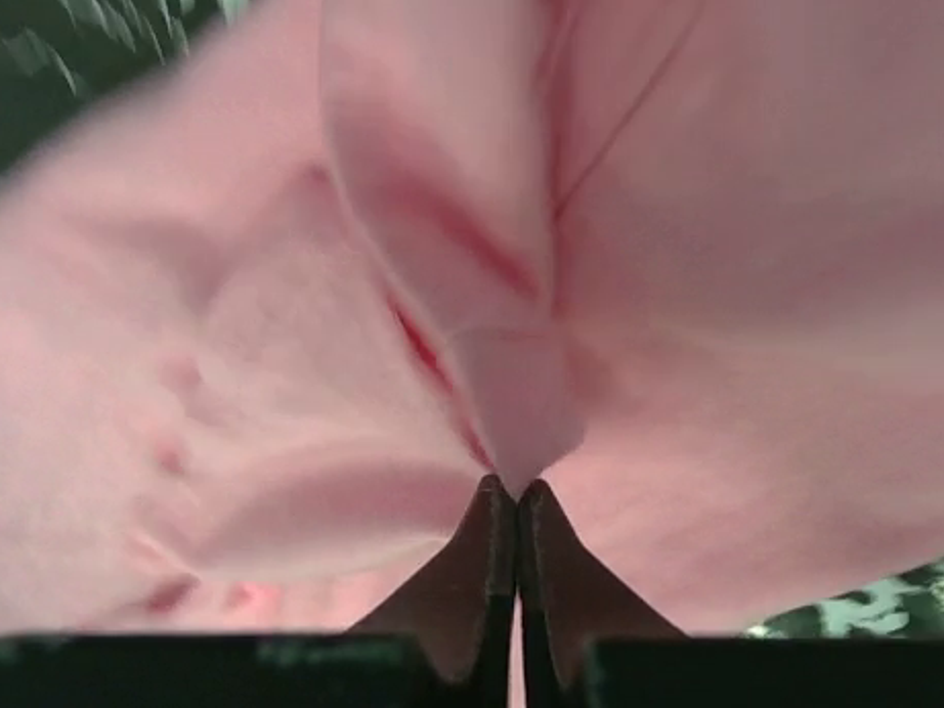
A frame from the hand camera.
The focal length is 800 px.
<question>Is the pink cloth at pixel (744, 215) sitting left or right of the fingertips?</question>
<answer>right</answer>
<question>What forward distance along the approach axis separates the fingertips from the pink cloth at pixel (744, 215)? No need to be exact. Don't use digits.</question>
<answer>forty-one millimetres</answer>
